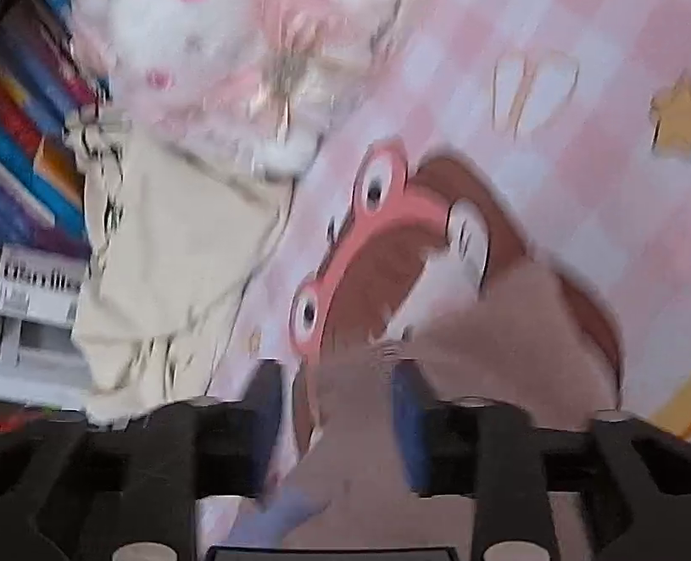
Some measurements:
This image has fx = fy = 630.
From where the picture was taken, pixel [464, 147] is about 26.7 cm away.
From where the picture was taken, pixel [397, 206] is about 30.7 cm away.
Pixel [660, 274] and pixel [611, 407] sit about 4.3 cm from each other.
